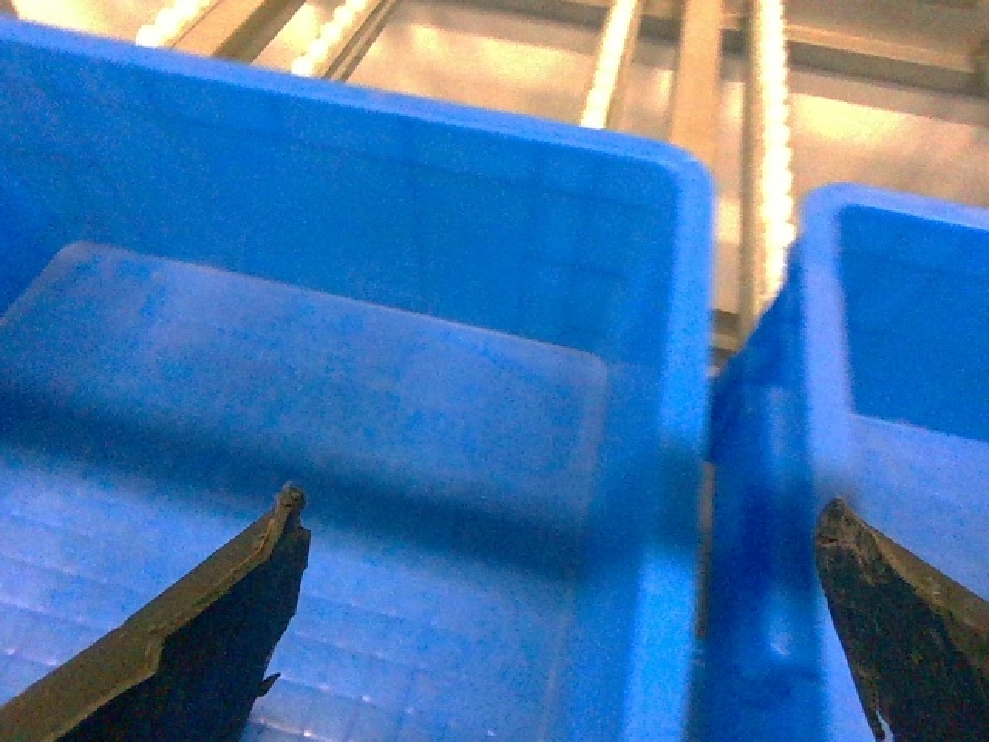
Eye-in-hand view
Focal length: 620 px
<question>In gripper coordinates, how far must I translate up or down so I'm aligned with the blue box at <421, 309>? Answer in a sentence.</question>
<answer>For the arm to point straight at the blue box at <421, 309>, its up/down shift in the gripper frame is 90 millimetres down.</answer>
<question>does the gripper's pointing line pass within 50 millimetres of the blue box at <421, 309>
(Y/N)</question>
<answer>N.</answer>
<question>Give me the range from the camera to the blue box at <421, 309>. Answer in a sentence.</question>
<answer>Seen from the camera, the blue box at <421, 309> lies at a depth of 410 millimetres.</answer>
